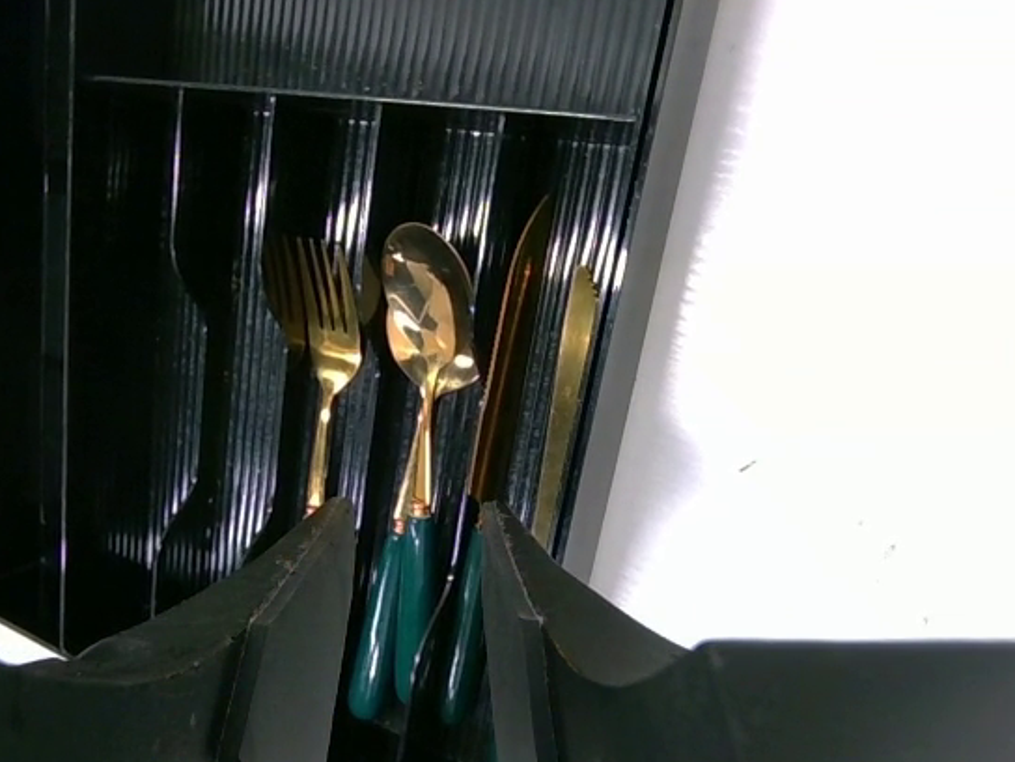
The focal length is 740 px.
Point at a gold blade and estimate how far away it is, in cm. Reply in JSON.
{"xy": [583, 296], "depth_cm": 23.9}
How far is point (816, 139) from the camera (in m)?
0.21
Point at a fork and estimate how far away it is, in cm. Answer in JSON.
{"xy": [329, 305], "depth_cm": 27.2}
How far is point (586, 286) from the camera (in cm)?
23.7
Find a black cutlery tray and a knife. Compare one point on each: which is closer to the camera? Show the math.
Black cutlery tray: pixel (135, 129), depth ≈ 28.6 cm
Knife: pixel (512, 338), depth ≈ 24.7 cm
Compare the depths: 24.7 < 28.6
Answer: knife
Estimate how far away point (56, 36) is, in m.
0.33
